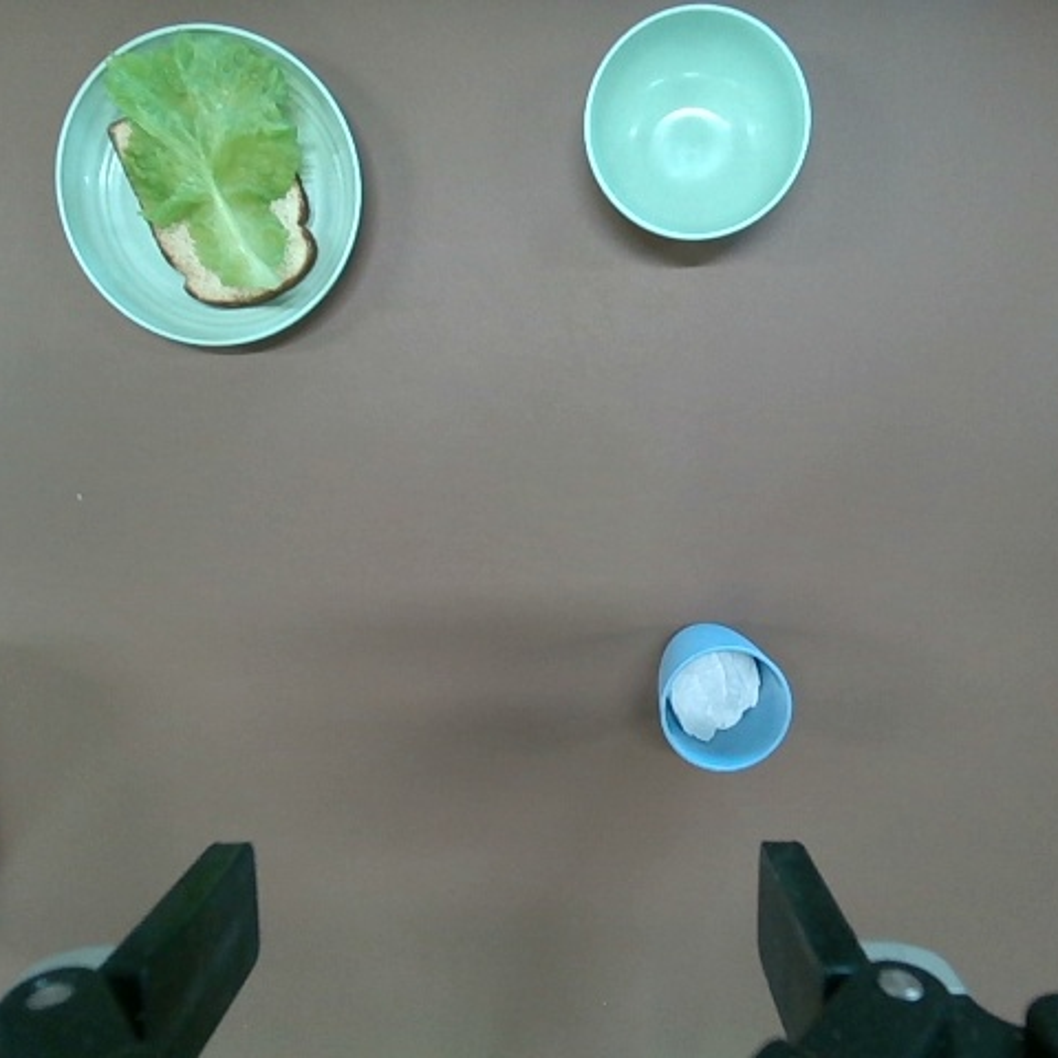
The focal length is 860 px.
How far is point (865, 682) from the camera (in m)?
0.612
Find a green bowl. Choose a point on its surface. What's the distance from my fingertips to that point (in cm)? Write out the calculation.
Where the fingertips would meet: pixel (511, 861), depth: about 16.4 cm
Green bowl: pixel (697, 126), depth: about 54.9 cm
Ahead = object depth - fingertip depth = 54.9 - 16.4 = 38.5 cm
Right of the fingertips: about 9.6 cm
Down from the fingertips: about -32.8 cm
Total distance = sqrt(ahead^2 + right^2 + down^2) = sqrt(38.5^2 + 9.6^2 + (-32.8)^2) = 51.5 cm
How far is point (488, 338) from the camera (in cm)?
58.4
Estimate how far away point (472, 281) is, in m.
0.579
